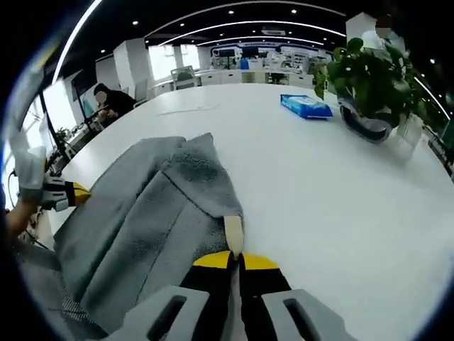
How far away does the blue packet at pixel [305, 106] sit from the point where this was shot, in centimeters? 34.0 cm
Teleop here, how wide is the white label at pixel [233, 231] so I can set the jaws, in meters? 0.014 m
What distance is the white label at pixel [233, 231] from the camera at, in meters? 0.123 m
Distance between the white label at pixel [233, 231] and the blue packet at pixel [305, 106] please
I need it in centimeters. 38.2 cm
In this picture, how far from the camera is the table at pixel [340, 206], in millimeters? 154 mm
